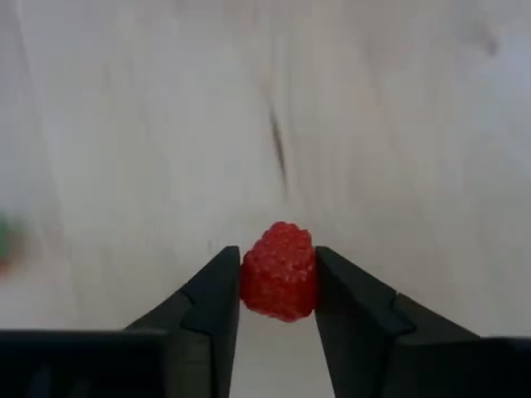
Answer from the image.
If I'm looking through this camera, how far away is the red raspberry? Answer: About 3.4 inches.
Please work out how wide the red raspberry is. Answer: About 0.8 inches.
